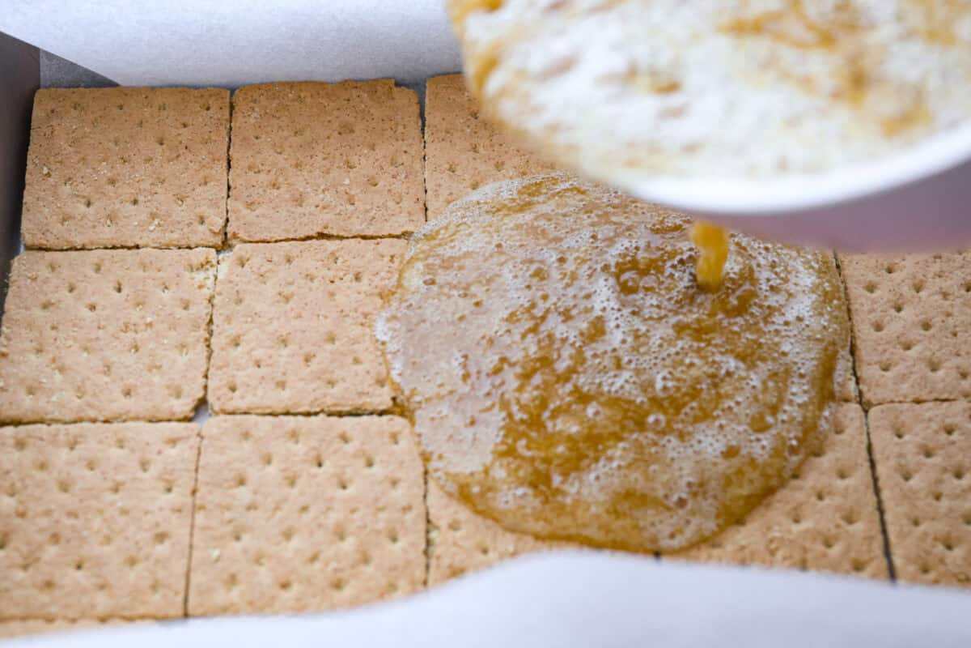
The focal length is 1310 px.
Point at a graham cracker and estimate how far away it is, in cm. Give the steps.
Pixel: (305, 513)
Edges: (194, 536), (423, 488)
Size in pixels = √((423 - 194)² + (536 - 488)²) = 234 px
Actual size ≈ 6.3 cm
Distance = focal length × actual size / size in pixels = 1310 × 6.3 / 234 = 35.3 cm
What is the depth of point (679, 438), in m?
0.350
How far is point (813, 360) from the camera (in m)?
0.360
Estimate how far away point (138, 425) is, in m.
0.365
